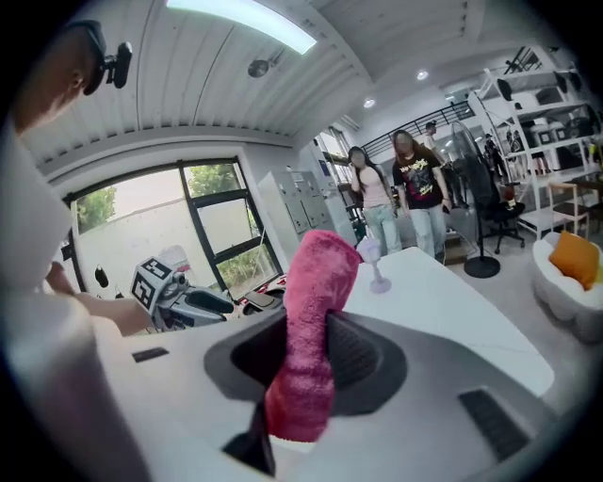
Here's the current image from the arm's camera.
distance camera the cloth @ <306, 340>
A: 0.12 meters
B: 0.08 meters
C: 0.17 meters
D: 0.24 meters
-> B
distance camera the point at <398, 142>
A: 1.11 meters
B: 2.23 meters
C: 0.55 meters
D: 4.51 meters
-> A
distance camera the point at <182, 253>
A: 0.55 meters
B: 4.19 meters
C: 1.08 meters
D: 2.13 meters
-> C
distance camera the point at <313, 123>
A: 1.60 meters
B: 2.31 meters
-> B
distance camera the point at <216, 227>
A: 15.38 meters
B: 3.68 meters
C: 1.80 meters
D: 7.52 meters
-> C
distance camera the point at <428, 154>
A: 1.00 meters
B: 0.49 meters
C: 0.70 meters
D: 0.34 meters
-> A
